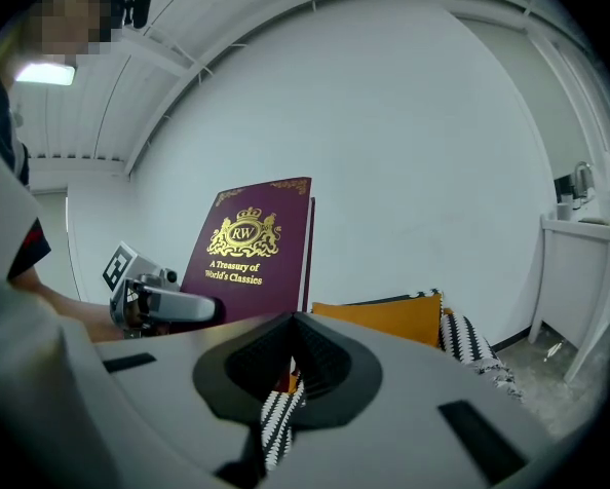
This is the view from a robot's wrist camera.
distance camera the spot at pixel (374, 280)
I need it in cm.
71.2
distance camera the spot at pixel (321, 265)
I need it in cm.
79.2
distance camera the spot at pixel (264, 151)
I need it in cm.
78.6
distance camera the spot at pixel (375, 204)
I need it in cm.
65.5
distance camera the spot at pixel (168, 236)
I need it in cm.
129.5
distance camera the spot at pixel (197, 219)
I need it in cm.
106.7
